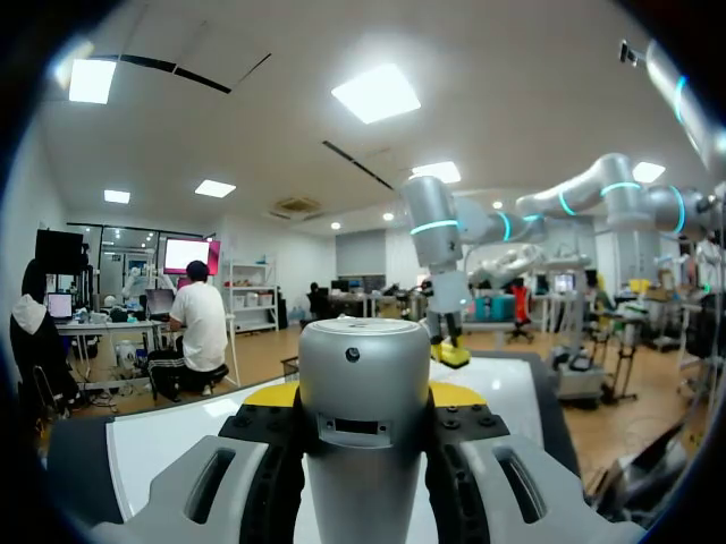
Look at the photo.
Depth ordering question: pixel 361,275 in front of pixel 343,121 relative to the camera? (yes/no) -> No.
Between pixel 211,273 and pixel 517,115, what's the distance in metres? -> 3.50 m.
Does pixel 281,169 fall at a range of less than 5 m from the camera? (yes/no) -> Yes.
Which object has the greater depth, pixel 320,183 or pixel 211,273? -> Pixel 320,183.
